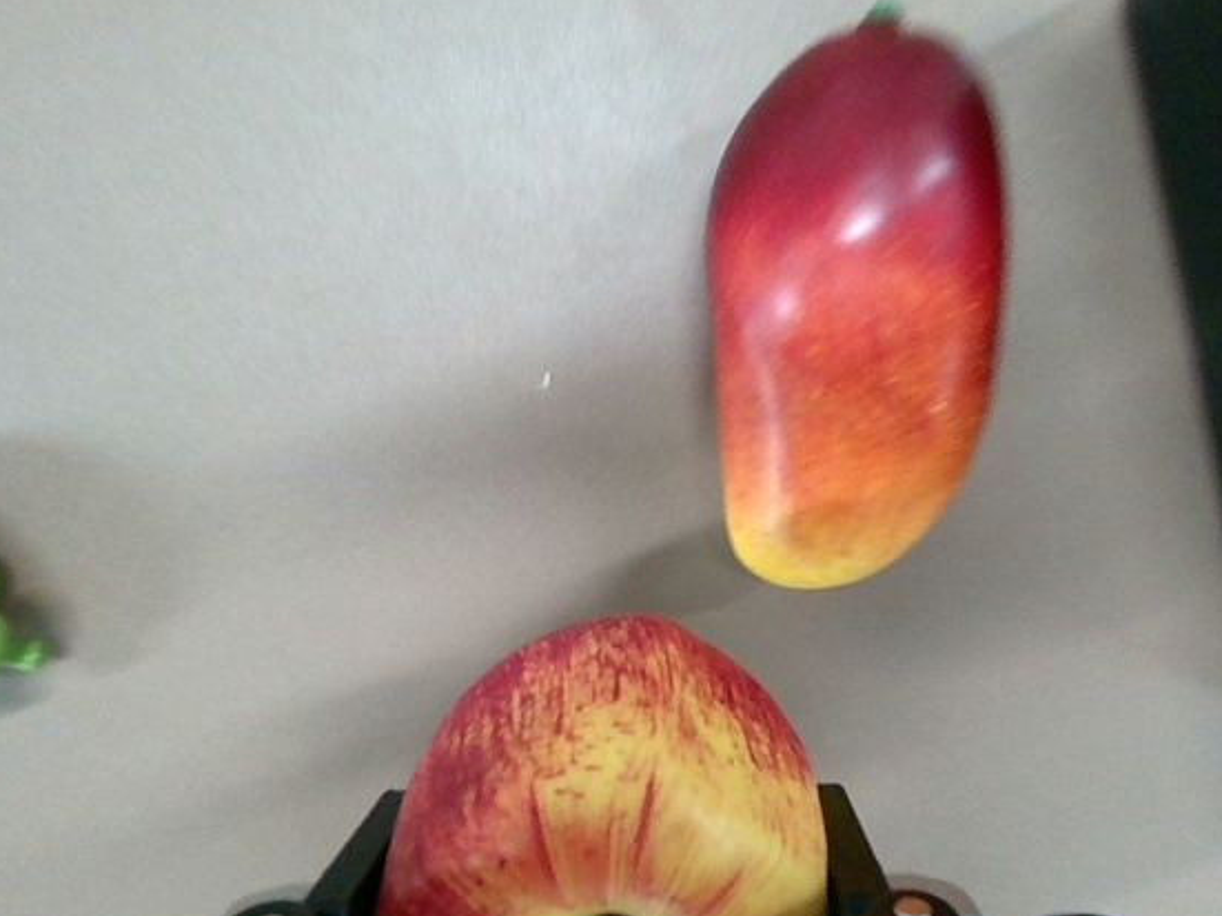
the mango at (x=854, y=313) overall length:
11.3 cm
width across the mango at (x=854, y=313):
5.9 cm
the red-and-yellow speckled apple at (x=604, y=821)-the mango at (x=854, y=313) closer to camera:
the red-and-yellow speckled apple
